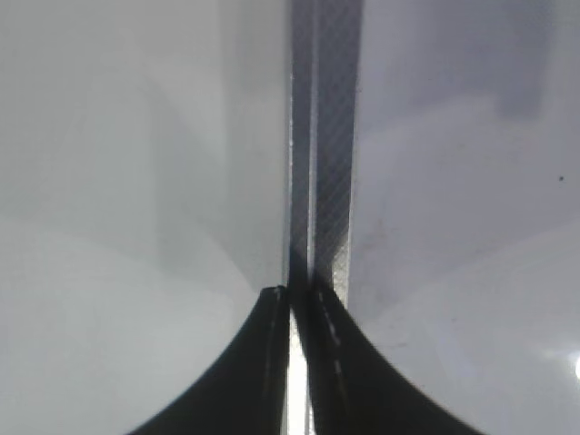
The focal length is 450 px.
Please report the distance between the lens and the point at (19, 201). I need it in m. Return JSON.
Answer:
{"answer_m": 0.125}
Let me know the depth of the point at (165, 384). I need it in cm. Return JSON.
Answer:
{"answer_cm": 14.7}
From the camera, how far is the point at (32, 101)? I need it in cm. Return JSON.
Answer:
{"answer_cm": 11.6}
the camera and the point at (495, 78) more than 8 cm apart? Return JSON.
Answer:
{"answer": true}
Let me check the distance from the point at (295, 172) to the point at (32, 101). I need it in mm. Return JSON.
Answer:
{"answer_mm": 71}
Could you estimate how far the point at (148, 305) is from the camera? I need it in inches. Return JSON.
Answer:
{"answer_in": 5.4}
